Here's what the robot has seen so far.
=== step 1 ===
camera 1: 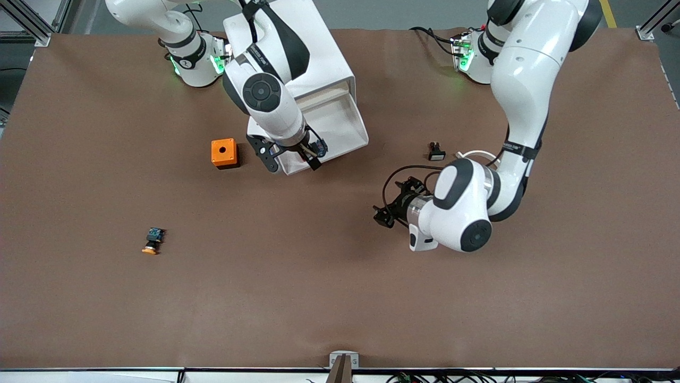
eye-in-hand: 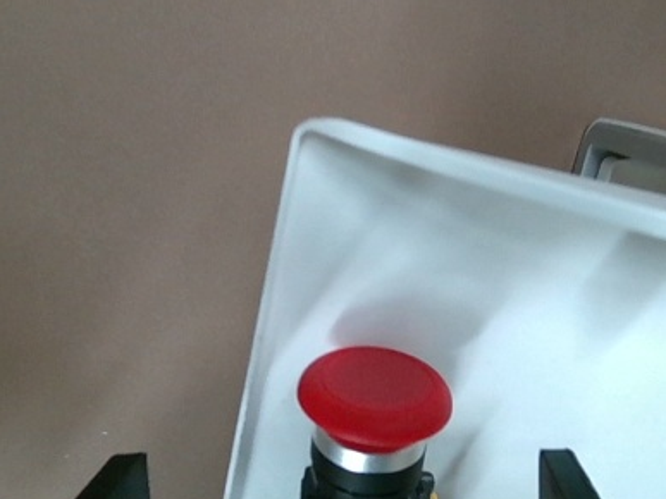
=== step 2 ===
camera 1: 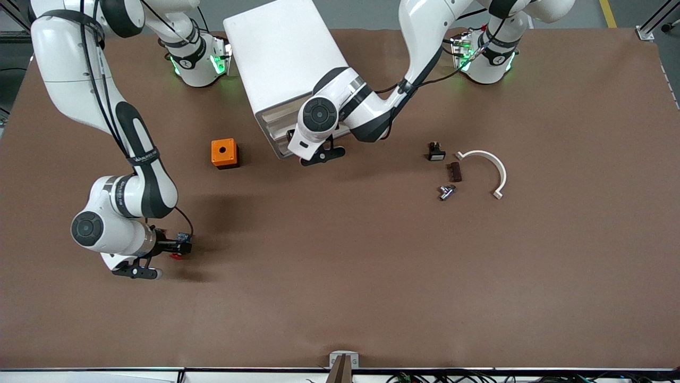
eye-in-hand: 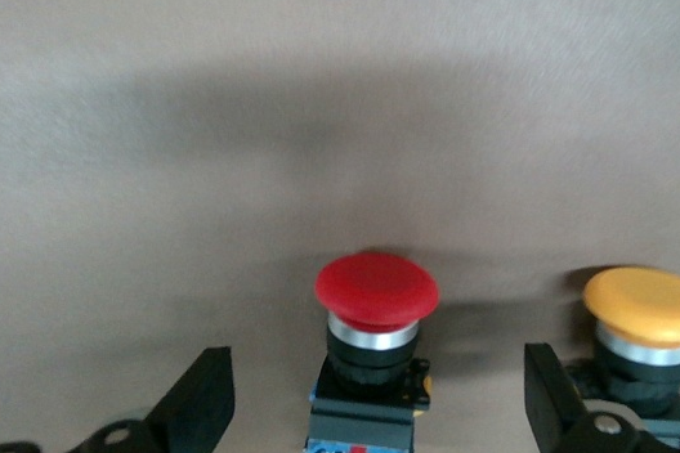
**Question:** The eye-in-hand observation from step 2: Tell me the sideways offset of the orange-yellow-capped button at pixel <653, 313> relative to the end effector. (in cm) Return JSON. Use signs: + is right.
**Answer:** {"right_cm": 9}

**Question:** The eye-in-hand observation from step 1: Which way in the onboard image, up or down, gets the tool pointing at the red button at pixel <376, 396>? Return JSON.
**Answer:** {"answer": "up"}

